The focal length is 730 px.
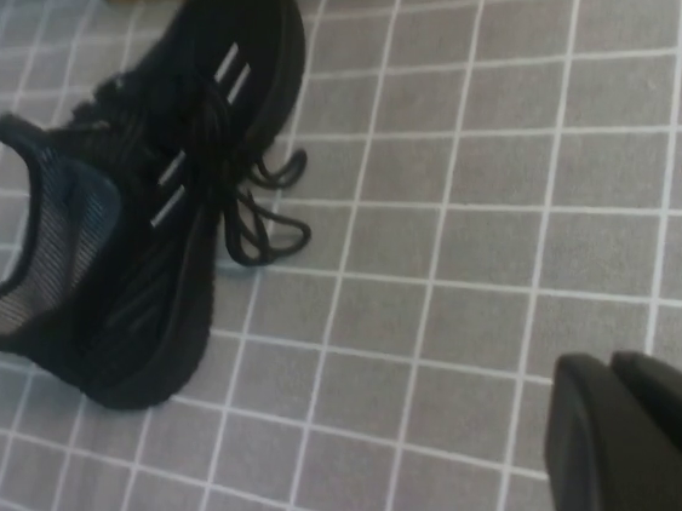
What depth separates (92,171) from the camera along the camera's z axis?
343 millimetres

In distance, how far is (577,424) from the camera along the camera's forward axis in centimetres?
10.0

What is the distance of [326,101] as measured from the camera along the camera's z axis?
411mm

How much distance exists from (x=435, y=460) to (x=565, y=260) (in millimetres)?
105

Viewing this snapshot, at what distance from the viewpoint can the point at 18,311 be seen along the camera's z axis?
341mm

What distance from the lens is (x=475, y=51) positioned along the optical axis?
1.248 ft

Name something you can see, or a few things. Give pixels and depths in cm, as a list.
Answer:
- shoe (149, 212): 36.2 cm

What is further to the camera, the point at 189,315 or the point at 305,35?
the point at 305,35

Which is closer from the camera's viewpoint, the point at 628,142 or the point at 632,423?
the point at 632,423

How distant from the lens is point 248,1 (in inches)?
16.20

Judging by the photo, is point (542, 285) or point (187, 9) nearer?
point (542, 285)

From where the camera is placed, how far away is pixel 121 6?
0.511 m

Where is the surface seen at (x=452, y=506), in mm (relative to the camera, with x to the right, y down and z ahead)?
(48, 108, 313)

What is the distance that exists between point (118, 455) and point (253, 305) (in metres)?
0.111

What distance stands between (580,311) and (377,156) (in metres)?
0.132

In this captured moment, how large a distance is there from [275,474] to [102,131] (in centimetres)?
19.3

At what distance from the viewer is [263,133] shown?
403 millimetres

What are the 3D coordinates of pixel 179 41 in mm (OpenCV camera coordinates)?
(-89, -118, 404)
